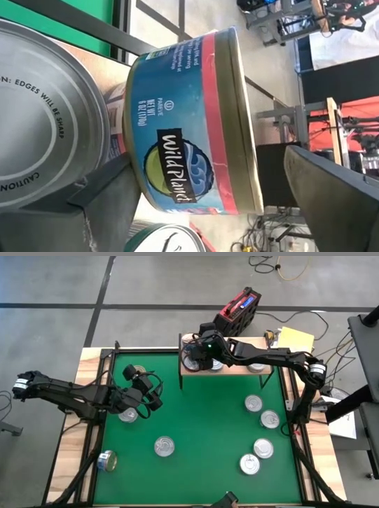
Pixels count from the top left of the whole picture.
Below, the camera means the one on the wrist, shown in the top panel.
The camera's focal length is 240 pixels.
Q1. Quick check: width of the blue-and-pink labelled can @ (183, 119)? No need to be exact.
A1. 47 millimeters.

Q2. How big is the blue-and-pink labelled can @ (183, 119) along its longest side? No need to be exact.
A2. 69 millimeters.

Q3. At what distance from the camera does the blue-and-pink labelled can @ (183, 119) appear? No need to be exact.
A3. 84 millimeters.

